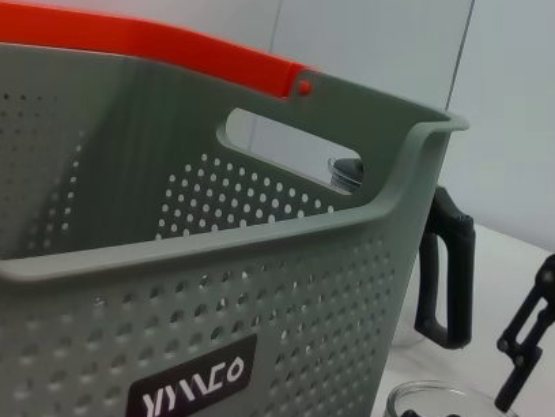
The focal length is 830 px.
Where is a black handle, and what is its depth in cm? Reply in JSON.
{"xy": [449, 225], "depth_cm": 56.0}
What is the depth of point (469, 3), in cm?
98.9
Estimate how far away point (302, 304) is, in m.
0.325
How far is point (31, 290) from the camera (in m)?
0.218
